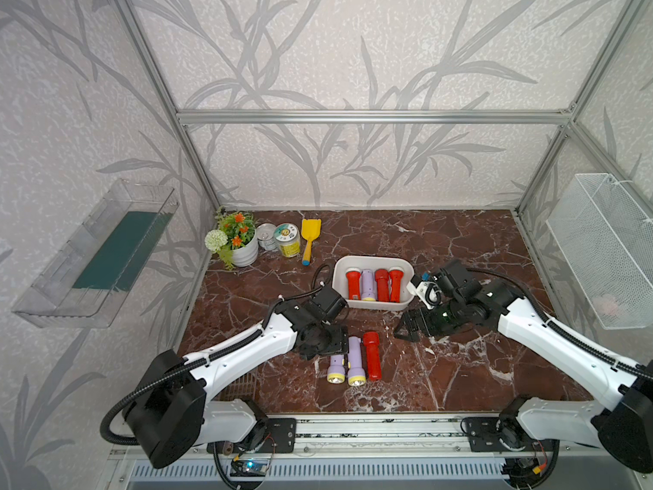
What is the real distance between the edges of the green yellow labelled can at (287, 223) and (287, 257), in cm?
11.5
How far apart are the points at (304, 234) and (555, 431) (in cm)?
86.8
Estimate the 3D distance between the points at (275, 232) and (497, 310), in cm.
73.8
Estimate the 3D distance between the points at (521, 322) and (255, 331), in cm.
43.5
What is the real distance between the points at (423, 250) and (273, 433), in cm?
70.6
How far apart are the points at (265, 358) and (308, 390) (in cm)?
34.6
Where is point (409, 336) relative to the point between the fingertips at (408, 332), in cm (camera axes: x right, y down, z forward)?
-1.2, -1.7, -8.7
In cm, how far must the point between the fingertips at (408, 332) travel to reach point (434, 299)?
11.8
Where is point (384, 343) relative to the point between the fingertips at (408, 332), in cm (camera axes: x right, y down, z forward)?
-4.8, 7.1, 13.1
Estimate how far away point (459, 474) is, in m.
0.712
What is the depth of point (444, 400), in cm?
80.8
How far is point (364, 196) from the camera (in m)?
1.232
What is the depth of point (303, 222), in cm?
116.7
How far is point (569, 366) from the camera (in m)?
0.469
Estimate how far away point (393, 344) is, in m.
0.898
